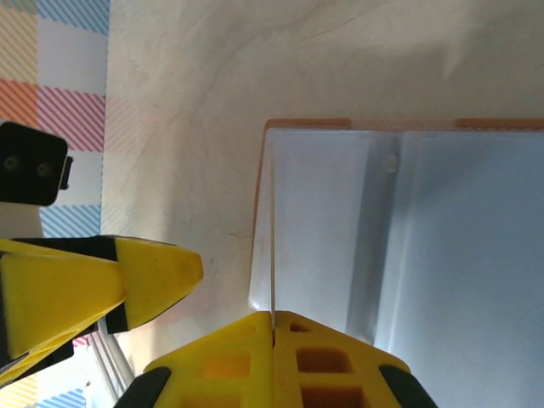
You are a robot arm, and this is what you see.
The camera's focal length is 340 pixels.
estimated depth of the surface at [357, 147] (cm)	14.2
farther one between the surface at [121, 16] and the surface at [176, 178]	surface at [121, 16]
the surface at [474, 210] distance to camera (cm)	10.7
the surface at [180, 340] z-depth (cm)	28.2
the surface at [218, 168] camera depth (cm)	22.9
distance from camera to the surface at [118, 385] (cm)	42.6
